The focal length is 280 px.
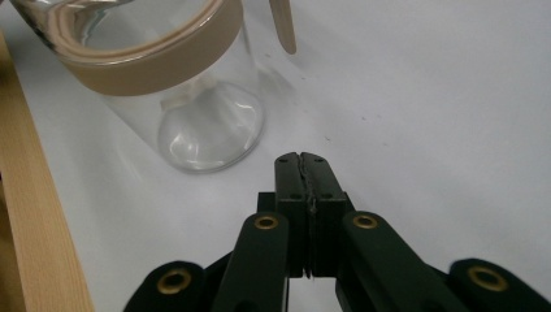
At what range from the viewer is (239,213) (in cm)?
16.3

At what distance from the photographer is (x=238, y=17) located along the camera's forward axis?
11.3 centimetres

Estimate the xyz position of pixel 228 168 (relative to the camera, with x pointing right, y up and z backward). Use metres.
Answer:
(-0.029, -0.007, -0.178)

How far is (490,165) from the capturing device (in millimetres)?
156

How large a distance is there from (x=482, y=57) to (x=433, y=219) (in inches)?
4.84

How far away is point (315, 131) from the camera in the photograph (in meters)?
0.18

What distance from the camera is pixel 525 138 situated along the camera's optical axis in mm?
160

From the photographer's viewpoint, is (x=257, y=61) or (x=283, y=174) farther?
(x=257, y=61)

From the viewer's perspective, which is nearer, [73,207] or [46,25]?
[46,25]

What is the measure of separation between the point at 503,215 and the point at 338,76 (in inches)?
4.96

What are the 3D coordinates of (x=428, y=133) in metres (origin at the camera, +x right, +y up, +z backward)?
(0.093, 0.014, -0.170)

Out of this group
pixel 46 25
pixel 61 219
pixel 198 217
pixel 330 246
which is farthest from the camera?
pixel 61 219

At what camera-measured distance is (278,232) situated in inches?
2.65

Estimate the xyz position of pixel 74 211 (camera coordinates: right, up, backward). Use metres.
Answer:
(-0.126, -0.034, -0.176)

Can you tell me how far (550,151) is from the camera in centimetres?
15.5

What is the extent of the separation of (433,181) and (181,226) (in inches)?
5.73

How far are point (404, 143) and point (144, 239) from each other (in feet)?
0.54

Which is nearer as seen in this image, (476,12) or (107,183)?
(107,183)

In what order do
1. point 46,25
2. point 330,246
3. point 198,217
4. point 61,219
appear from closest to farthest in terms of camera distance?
point 330,246
point 46,25
point 198,217
point 61,219

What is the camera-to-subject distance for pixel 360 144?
0.17m

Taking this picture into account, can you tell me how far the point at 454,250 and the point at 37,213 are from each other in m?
0.26

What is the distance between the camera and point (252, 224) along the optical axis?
0.07 m

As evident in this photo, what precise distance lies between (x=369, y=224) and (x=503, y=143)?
144 mm
